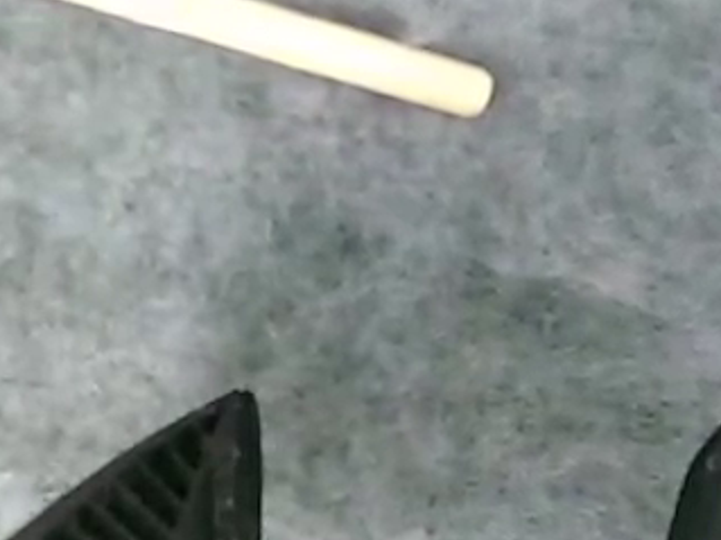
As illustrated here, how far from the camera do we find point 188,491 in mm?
108

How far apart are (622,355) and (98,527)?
66 millimetres

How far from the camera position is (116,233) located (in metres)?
0.122

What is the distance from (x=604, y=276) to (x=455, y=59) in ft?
0.105

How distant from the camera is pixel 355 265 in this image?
0.124m

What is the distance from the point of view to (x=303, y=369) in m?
0.126

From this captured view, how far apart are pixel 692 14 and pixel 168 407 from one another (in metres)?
0.078

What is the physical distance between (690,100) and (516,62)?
0.070 ft

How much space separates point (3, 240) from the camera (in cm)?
12.1

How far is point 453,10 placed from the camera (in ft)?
0.390

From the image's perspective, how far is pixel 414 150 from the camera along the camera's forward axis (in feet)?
0.399

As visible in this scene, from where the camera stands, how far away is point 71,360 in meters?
0.124

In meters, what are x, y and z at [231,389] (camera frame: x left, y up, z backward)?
(0.016, -0.015, -0.126)

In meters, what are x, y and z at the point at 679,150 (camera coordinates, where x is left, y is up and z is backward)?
(-0.038, 0.014, -0.123)

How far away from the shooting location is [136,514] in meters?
0.101

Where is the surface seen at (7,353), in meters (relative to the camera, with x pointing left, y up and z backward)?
(0.043, -0.010, -0.123)

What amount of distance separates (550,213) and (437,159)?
0.015m

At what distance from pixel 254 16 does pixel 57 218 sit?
0.034 meters
